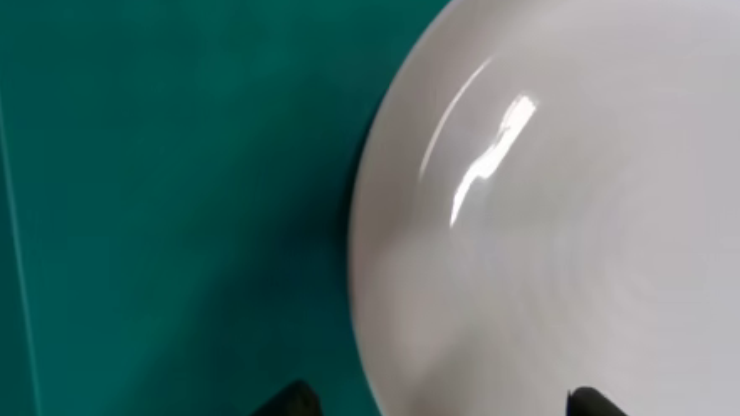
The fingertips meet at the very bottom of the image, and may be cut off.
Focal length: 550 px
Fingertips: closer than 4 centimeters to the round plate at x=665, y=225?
no
